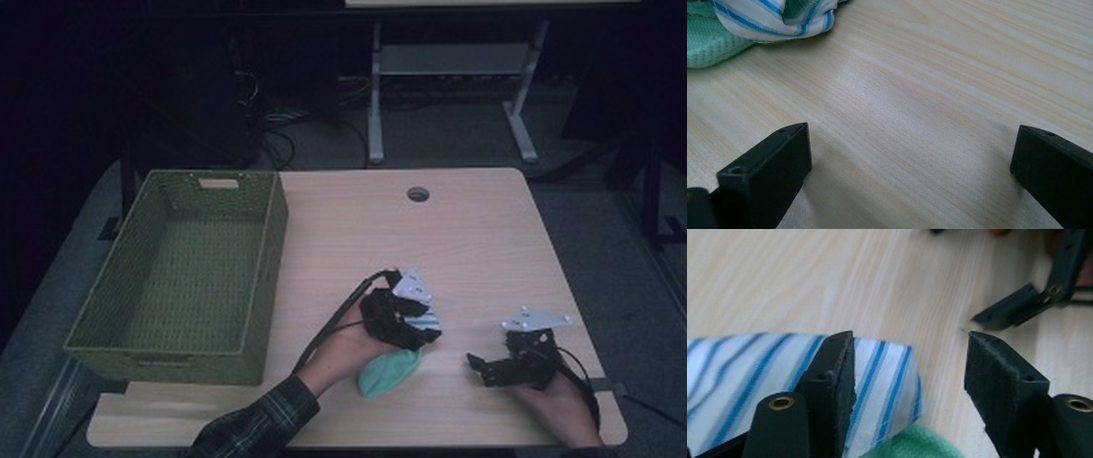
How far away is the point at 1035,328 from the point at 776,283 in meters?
0.183

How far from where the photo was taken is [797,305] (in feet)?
0.641

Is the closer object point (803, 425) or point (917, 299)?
point (803, 425)

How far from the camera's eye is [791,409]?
6.6 cm

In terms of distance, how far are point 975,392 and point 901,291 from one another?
12.3 centimetres

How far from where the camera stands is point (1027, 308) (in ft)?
0.546

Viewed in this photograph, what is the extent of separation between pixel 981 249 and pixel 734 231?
0.198 meters

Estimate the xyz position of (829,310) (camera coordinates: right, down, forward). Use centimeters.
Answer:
(-4.1, -2.3, 19.4)

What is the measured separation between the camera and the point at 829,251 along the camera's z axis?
22.0 centimetres

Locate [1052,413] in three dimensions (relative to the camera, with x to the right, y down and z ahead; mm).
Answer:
(38, 16, 68)

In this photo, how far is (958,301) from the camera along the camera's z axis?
0.672 feet

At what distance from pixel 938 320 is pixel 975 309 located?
0.096ft

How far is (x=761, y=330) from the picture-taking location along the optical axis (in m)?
0.184

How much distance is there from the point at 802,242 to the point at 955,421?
0.173m

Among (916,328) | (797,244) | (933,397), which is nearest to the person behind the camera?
(933,397)

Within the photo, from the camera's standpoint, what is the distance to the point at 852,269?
21.3cm

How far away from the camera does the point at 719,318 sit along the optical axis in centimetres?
18.7

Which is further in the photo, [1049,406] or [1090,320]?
[1090,320]

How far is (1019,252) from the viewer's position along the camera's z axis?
9.08 inches

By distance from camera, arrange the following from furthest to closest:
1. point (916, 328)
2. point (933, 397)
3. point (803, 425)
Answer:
point (916, 328) → point (933, 397) → point (803, 425)

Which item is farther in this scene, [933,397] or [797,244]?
[797,244]

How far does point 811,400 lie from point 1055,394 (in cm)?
15.9

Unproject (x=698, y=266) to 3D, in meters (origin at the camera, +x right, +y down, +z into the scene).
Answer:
(-0.140, -0.056, 0.205)
